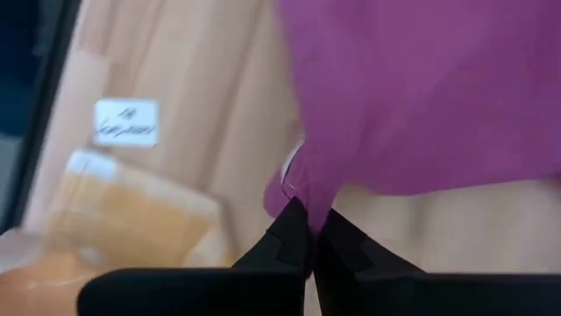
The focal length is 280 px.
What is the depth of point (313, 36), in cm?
20.0
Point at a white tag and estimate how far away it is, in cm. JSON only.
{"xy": [125, 118], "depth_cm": 21.5}
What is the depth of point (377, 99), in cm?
19.3
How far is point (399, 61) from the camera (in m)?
0.194
